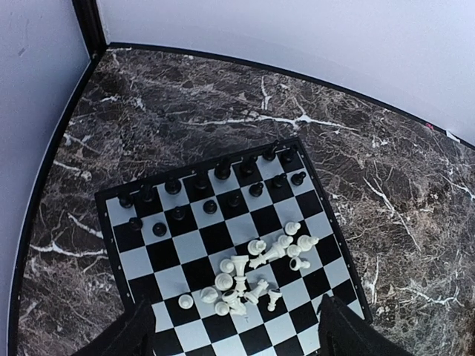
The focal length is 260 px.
What's the forward offset of the board at column 149, row 259 from the fingertips along the tool axis (centimeters)? Return JSON. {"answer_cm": 14.0}
Compute the lateral displacement of the board at column 149, row 259 from the center of the fingertips. (Unit: centimeters) Return JSON. Count right as positive. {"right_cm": -9.3}
